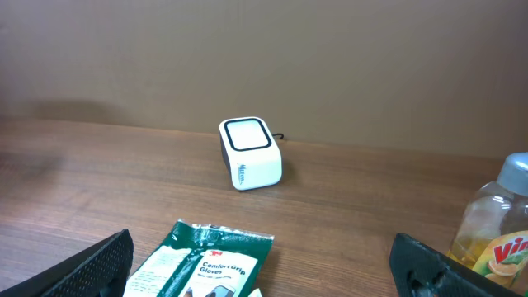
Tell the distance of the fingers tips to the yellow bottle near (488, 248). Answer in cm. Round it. Approx. 25 cm
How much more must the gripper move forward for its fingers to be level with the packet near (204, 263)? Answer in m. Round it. Approx. 0.14 m
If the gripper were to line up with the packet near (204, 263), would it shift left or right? Left
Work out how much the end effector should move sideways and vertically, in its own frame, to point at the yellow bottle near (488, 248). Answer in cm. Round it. Right: 20 cm; down: 11 cm
